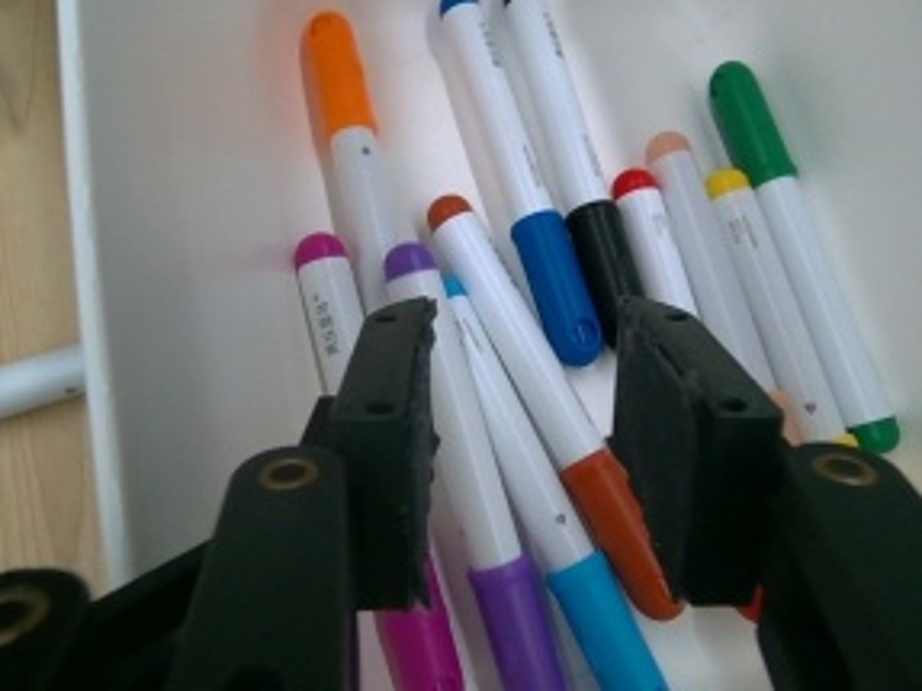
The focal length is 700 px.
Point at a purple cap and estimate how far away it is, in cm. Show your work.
Location: (509, 592)
Edge pixels: (490, 638), (549, 621)
Size in the image = sqrt((549 - 490)**2 + (638 - 621)**2) = 61 px
Actual size ~ 1.6 cm
Depth = focal length * actual size / size in the image = 700 * 1.6 / 61 = 18.4 cm
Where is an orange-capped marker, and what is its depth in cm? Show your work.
Location: (595, 477)
Edge pixels: (441, 197), (670, 618)
Size in the image = sqrt((670 - 441)**2 + (618 - 197)**2) = 479 px
Actual size ~ 13.4 cm
Depth = focal length * actual size / size in the image = 700 * 13.4 / 479 = 19.6 cm
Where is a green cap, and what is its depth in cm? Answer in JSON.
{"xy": [746, 120], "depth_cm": 22.7}
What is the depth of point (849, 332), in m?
0.209
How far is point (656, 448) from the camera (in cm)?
8.6
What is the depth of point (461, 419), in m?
0.192
